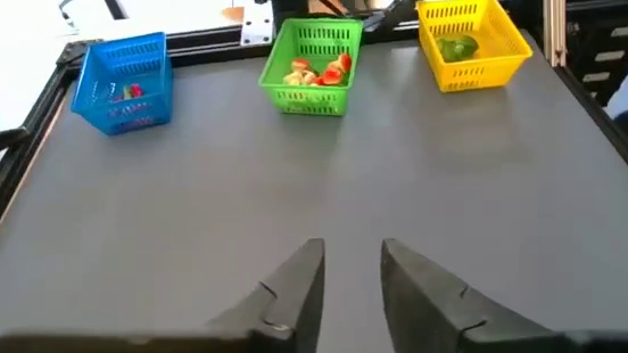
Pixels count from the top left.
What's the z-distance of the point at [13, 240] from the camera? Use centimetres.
That's 40.6 centimetres.
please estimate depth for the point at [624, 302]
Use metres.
0.306 metres, roughly.
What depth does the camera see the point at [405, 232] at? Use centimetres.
Roughly 36.9 centimetres from the viewpoint.
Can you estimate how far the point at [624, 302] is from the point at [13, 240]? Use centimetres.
Looks like 60.8 centimetres.
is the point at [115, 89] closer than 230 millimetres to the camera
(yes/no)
no
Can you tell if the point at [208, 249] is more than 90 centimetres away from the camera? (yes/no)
no
